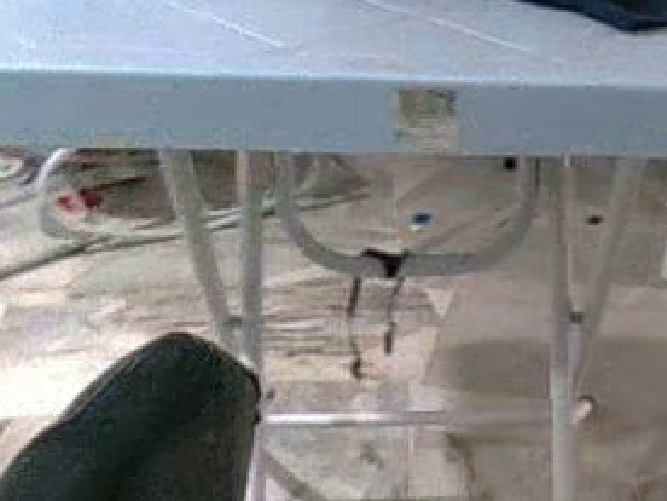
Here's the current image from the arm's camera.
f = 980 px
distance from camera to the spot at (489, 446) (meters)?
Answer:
1.321
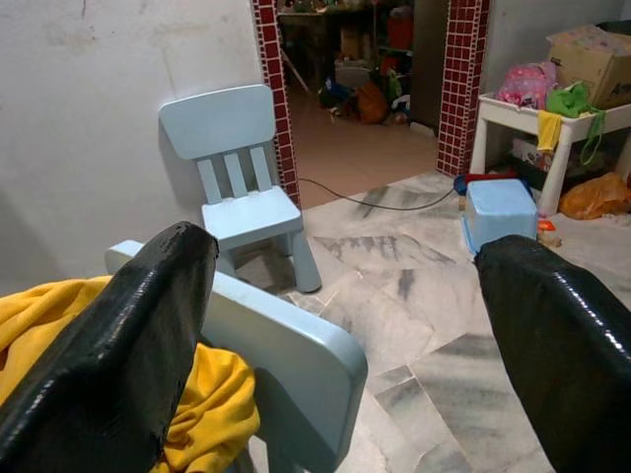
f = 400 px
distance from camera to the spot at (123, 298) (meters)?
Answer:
0.064
